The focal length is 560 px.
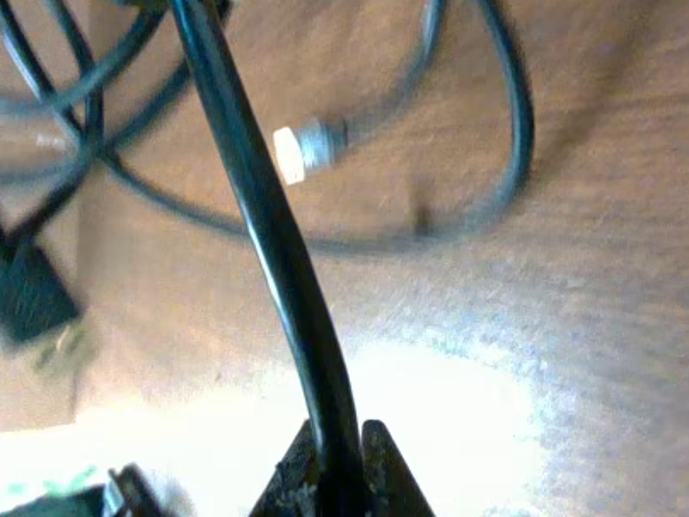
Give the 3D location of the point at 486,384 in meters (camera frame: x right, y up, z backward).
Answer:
(0.041, -0.037, -0.160)

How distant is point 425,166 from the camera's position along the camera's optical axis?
18.5cm

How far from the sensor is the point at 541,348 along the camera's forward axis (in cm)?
14.6

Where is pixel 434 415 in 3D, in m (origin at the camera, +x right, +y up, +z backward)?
(0.029, -0.050, -0.177)

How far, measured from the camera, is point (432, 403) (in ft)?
0.585

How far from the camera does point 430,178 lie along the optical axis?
0.183 metres

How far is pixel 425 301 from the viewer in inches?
7.20

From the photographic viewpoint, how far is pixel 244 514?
29.1cm

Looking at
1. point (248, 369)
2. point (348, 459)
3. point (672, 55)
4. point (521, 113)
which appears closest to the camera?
point (348, 459)

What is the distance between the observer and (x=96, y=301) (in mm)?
635

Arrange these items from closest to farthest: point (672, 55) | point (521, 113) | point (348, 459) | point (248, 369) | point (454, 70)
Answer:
1. point (348, 459)
2. point (672, 55)
3. point (521, 113)
4. point (454, 70)
5. point (248, 369)

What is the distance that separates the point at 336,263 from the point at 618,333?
12.0 cm

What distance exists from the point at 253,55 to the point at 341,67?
0.094 metres

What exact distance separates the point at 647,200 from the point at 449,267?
0.209 feet

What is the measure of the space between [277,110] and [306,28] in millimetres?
42

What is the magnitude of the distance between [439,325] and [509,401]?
0.111 ft

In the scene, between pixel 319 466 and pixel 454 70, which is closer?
pixel 319 466

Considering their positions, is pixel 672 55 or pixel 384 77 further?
pixel 384 77

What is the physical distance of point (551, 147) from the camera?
5.71 inches

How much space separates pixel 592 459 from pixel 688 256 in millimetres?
53

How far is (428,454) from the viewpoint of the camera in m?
0.179

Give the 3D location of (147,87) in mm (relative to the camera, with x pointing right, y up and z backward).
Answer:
(-171, 148, -477)

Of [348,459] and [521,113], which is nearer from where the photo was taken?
[348,459]
